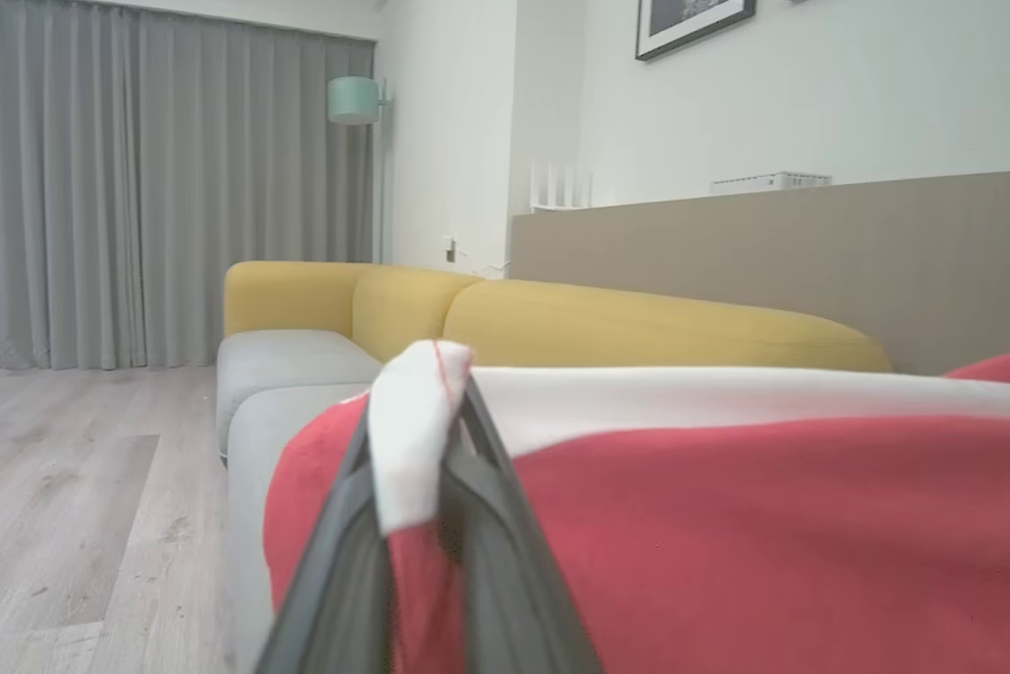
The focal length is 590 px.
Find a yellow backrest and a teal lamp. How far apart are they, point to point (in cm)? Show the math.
Yellow backrest: pixel (535, 324), depth ≈ 130.3 cm
Teal lamp: pixel (355, 97), depth ≈ 318.9 cm
Gap across the image ≈ 142.2 cm
Depth gap = 318.9 - 130.3 = 188.6 cm
Distance = √(gap across the image² + depth gap²) = √(142.2² + 188.6²) = 236.2 cm
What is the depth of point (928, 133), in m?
1.04
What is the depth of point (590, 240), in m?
1.59
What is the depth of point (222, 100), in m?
3.50
